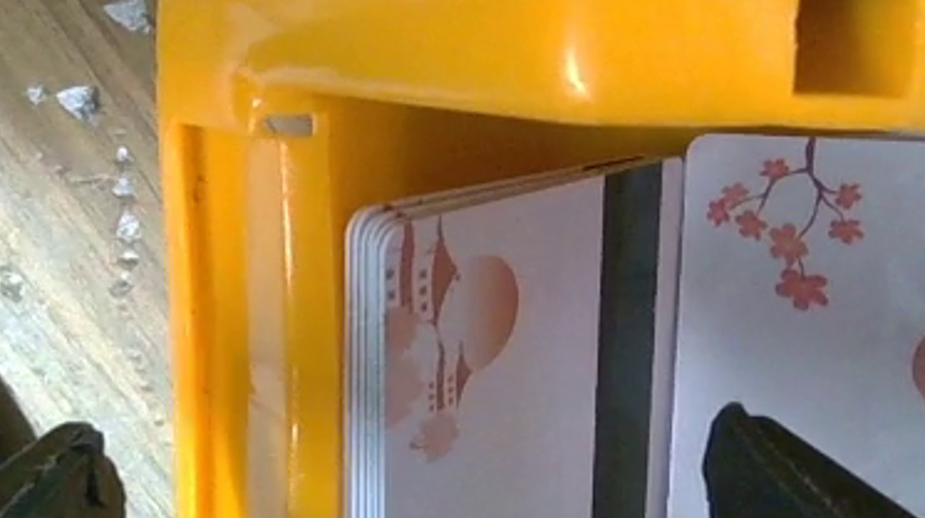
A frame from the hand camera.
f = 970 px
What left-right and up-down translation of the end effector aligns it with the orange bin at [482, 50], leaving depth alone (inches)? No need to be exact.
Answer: right by 0 and up by 2
